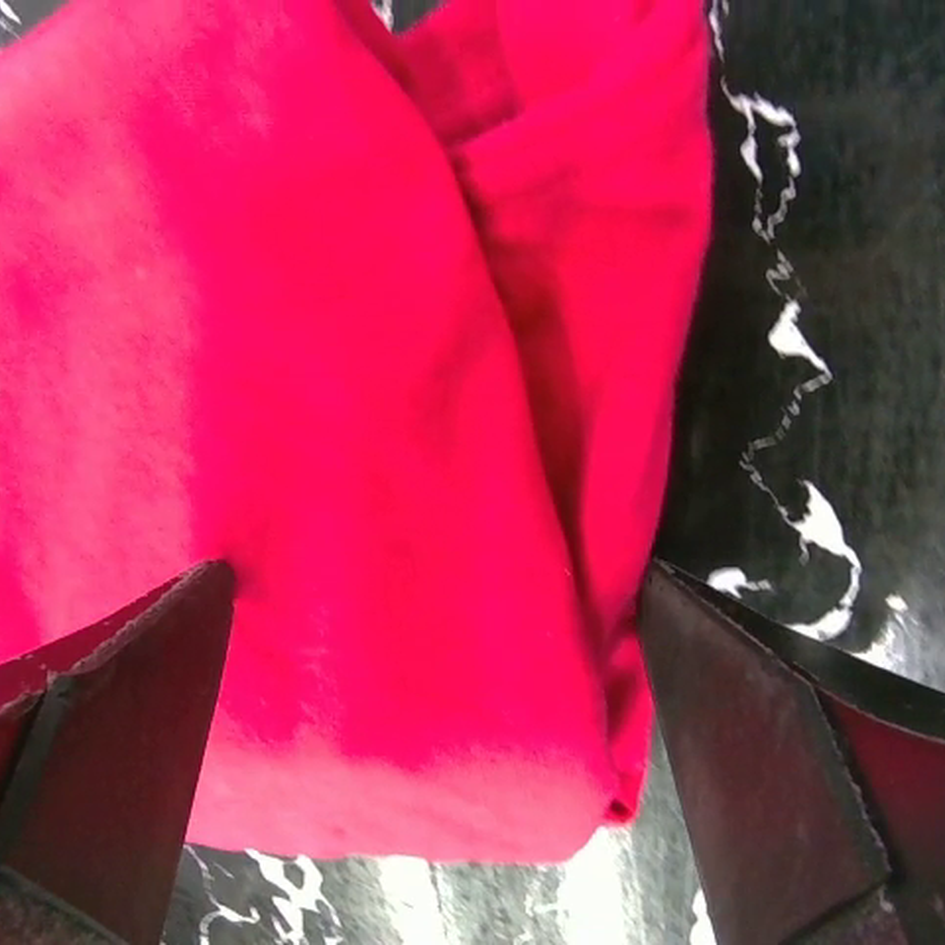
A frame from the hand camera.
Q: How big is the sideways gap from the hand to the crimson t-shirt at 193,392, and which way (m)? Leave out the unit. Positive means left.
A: +0.043
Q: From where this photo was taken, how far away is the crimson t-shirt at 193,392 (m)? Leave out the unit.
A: 0.142
